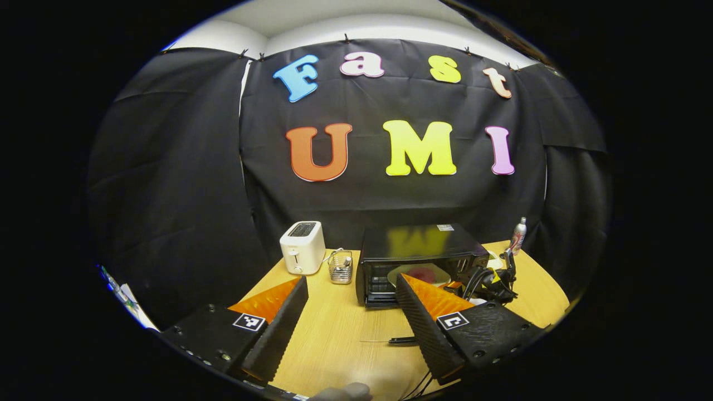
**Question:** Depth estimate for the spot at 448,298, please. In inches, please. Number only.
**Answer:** 4

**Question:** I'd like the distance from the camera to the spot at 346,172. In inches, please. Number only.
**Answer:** 29

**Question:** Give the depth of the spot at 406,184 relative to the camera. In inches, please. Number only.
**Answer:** 28

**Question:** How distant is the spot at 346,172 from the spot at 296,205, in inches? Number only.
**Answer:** 11

